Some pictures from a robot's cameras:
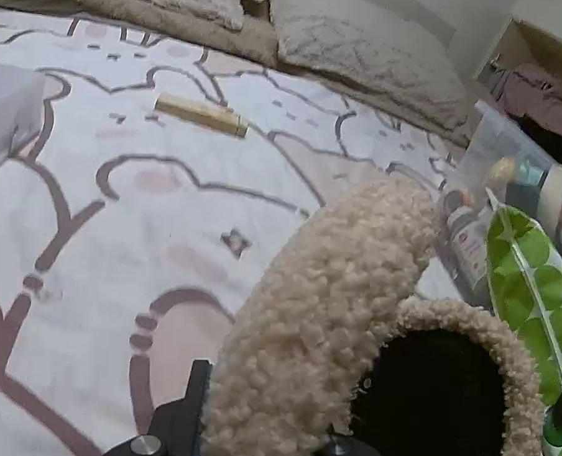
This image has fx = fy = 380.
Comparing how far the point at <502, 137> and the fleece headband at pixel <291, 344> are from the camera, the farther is the point at <502, 137>.
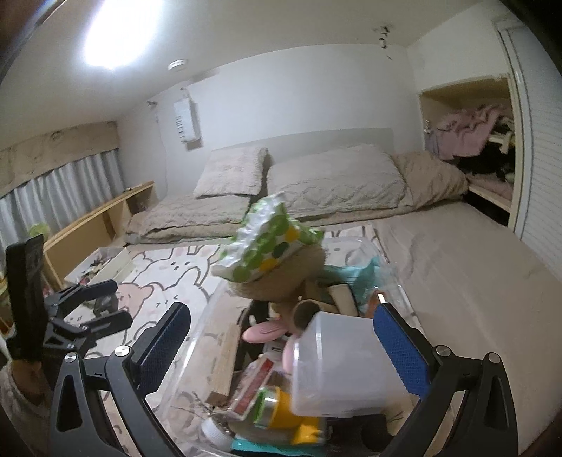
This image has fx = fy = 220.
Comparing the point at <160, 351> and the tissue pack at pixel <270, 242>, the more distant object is the tissue pack at pixel <270, 242>.
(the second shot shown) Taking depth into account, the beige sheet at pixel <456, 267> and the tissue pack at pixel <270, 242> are 0.58 m apart.
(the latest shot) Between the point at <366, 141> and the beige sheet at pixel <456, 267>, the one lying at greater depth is the point at <366, 141>.
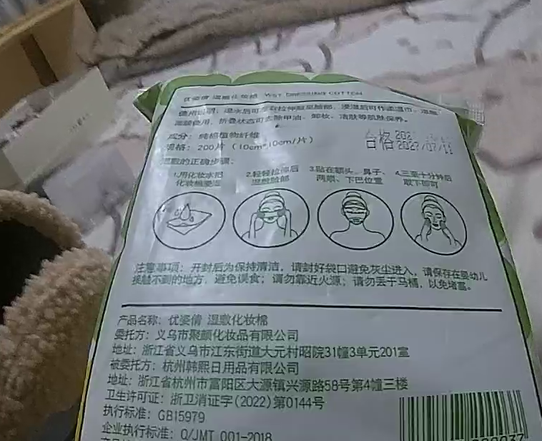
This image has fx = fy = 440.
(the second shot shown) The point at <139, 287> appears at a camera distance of 0.75 m.
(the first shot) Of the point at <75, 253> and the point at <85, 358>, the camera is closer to the point at <85, 358>.
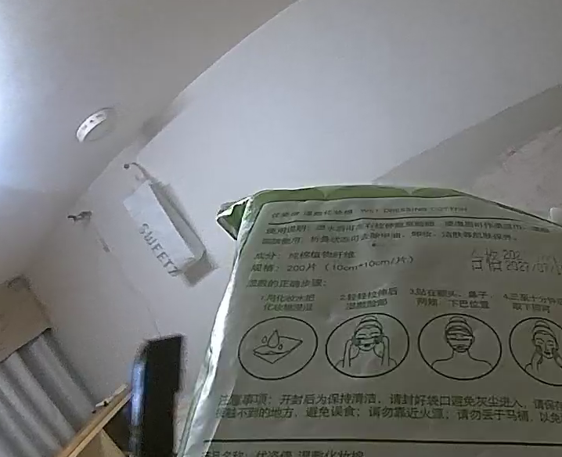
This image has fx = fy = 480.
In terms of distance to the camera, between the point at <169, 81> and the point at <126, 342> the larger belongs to the point at <126, 342>.
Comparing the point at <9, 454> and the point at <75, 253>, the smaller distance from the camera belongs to the point at <9, 454>.
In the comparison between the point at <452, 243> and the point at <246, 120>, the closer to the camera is the point at <452, 243>.
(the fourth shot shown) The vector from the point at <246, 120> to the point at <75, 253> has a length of 0.79 m.
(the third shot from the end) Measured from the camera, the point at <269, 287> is 0.28 m away.
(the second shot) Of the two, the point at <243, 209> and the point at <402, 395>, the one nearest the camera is the point at <402, 395>.
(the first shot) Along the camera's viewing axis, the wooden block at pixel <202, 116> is 0.46 m out.
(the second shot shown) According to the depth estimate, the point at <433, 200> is 0.79 m from the camera.
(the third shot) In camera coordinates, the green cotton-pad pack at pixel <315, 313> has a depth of 0.09 m.
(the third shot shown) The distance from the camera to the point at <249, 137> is 0.13 m.
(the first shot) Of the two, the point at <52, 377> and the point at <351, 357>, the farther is the point at <52, 377>.
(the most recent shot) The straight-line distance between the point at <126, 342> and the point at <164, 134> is 0.74 m.
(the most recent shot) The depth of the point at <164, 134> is 1.48 m.
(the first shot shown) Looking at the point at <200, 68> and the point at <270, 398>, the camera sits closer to the point at <270, 398>.
